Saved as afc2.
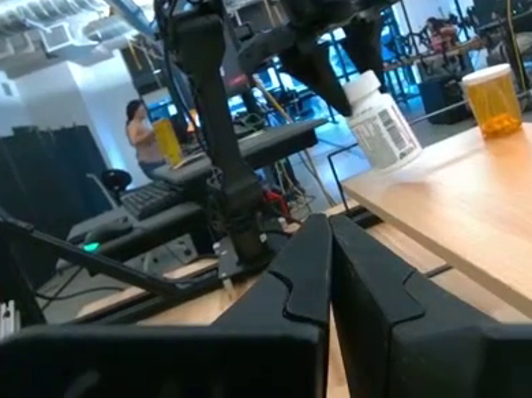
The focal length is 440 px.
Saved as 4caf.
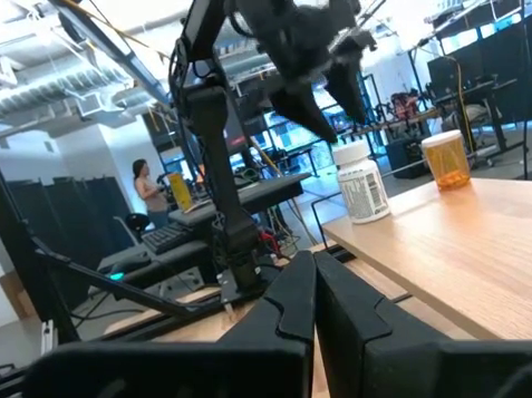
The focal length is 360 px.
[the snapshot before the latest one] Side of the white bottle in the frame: right.
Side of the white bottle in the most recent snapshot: right.
